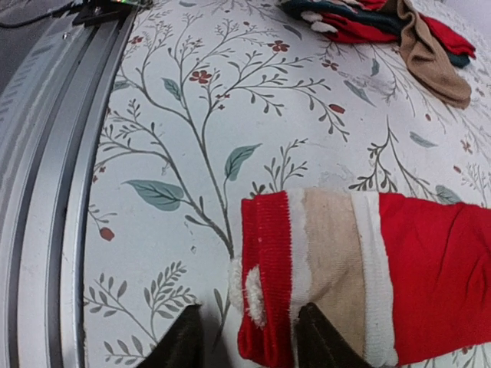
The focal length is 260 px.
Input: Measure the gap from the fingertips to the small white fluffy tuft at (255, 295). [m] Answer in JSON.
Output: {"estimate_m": 0.012}
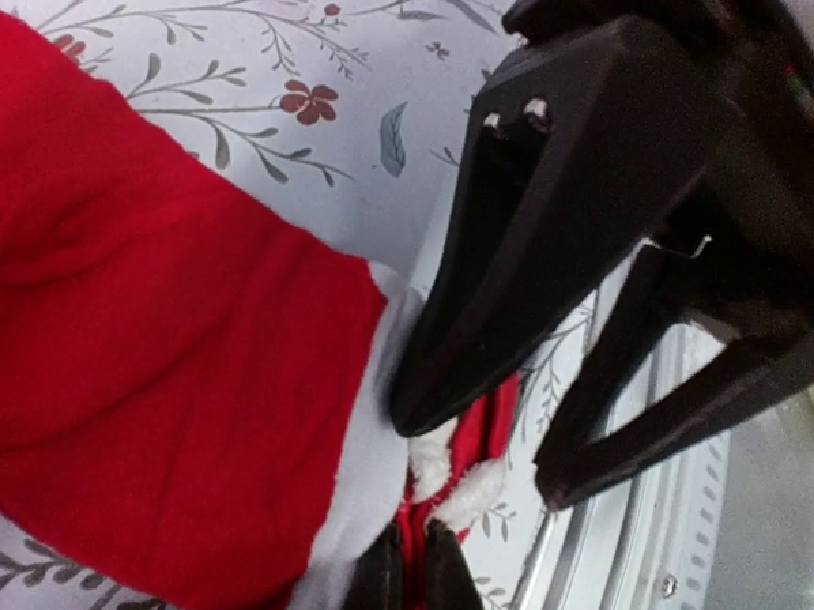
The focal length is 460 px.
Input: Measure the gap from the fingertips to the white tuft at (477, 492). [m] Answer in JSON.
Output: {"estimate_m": 0.019}
